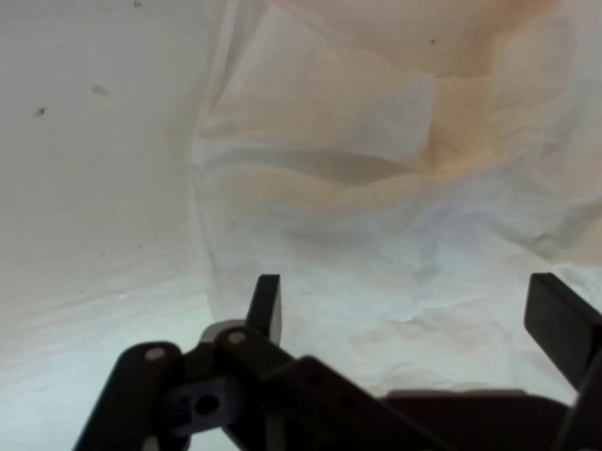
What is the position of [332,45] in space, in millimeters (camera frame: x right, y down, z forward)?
(11, -63, 161)

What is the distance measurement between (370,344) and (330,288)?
3.2cm

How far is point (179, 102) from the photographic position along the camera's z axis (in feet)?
0.542

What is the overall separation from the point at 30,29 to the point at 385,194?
0.442ft

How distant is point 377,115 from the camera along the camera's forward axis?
166 millimetres

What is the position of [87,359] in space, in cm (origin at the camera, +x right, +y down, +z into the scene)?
(-8.8, 5.5, 19.3)

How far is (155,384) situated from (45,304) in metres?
0.112

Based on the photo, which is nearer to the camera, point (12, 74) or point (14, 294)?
point (12, 74)

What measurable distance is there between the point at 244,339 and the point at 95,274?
0.311 ft

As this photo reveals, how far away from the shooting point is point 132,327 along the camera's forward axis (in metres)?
0.189

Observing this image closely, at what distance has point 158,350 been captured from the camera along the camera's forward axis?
109mm

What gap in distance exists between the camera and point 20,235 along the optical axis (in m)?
0.178

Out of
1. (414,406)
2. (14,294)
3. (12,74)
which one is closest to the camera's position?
(414,406)

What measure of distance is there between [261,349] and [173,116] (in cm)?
9.6

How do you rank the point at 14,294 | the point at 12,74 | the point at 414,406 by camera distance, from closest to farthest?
the point at 414,406 → the point at 12,74 → the point at 14,294

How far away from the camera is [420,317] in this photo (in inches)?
7.53

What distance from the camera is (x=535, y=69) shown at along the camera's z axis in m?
0.165

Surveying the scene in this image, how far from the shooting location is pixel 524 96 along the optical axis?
16.8cm

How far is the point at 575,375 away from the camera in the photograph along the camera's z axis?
0.420 ft

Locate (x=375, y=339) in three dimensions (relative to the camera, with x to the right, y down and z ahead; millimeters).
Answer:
(32, 49, 194)

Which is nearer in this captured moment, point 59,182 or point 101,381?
point 59,182

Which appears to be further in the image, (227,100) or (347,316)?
(347,316)

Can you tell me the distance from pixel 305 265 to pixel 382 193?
0.042 metres
